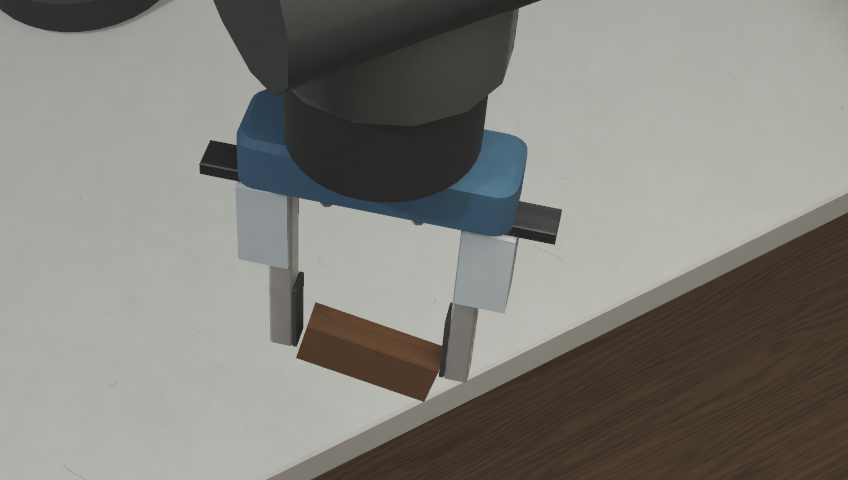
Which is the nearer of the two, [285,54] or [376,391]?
[285,54]

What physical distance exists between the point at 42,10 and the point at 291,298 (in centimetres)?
48.5

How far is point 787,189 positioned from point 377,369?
0.418 meters

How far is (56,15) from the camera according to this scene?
3.310ft

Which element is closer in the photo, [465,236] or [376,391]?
[465,236]

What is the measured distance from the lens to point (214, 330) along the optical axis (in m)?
0.888

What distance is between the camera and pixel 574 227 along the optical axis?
0.930m

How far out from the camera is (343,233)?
92.8 centimetres

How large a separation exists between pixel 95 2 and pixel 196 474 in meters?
0.347

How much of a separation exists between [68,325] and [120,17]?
24.1 centimetres

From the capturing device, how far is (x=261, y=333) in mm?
886

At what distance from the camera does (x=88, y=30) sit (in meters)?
1.022

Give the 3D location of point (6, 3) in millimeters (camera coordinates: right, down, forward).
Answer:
(-282, -160, 1019)

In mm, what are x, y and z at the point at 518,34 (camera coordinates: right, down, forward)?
(64, -140, 1024)

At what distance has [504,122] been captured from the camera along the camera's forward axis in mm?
979

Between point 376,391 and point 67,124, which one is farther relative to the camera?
point 67,124

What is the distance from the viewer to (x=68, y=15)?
39.72 inches
